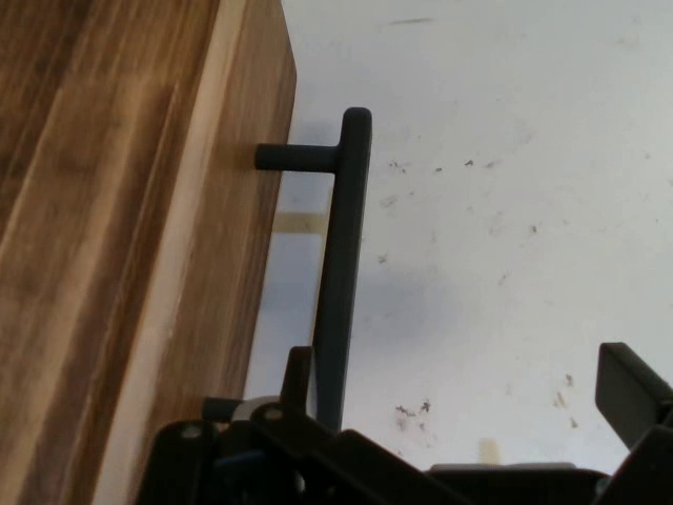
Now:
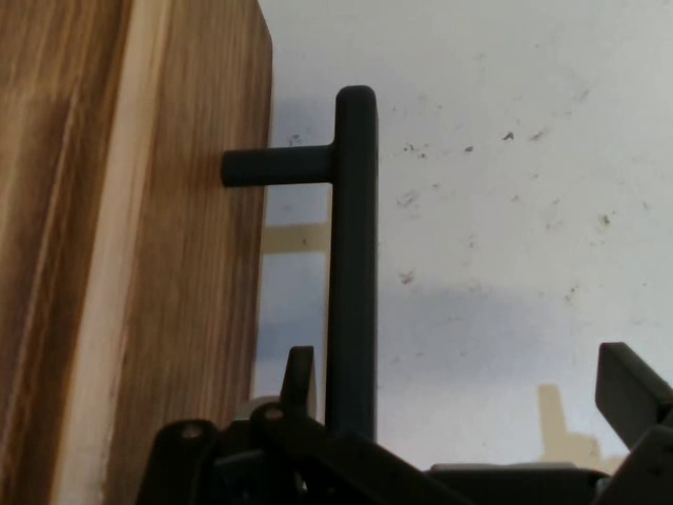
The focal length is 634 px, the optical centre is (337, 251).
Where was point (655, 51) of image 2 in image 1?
[585, 111]
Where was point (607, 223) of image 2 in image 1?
[535, 231]
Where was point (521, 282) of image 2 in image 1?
[467, 269]
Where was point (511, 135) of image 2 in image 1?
[471, 162]
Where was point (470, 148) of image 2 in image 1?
[440, 169]
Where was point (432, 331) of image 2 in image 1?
[397, 300]
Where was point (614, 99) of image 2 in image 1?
[550, 143]
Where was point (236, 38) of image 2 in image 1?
[274, 66]
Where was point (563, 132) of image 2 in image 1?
[510, 163]
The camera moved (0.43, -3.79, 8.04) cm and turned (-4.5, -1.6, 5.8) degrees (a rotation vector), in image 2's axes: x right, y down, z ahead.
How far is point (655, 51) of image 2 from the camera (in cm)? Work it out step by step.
Match in image 1: (585, 111)
Lens distortion: small
Without the rotation = (585, 111) rotated by (4.5, 1.6, -5.8) degrees = (593, 30)
Disparity in x = 593 - 655 = -62 px
Pixels from centre = 593 - 337 = 256 px
Depth = (focal length * move right - pixels from centre * move ahead) / disparity = (634 * 0.43 - 256 * 8.04) / (-62) = (272.62 - 2058.24) / (-62) = -1785.62 / (-62) = 28.8 cm
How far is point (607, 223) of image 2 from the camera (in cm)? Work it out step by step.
Match in image 1: (535, 231)
Lens distortion: small
Without the rotation = (535, 231) rotated by (4.5, 1.6, -5.8) degrees = (550, 159)
Disparity in y = 159 - 223 = -64 px
Pixels from centre = 159 - 251 = -92 px
Depth = (focal length * move down - pixels from centre * move ahead) / disparity = (634 * (-3.79) - (-92) * 8.04) / (-64) = (-2402.86 - (-739.68)) / (-64) = -1663.18 / (-64) = 26.0 cm
